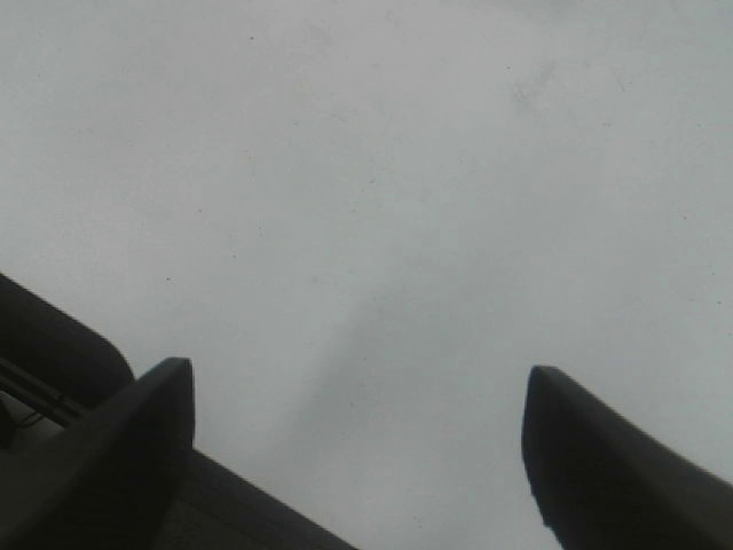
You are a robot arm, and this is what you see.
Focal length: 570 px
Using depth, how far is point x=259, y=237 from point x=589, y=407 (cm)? 26.4 centimeters.
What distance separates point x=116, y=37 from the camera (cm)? 33.7 centimeters.
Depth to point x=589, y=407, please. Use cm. 10.1 centimeters.
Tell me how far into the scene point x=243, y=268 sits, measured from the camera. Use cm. 33.7 centimeters.
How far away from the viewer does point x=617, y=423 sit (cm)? 9.7 centimeters.
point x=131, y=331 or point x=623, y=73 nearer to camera Point x=131, y=331.
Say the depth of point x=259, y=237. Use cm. 34.1 centimeters.
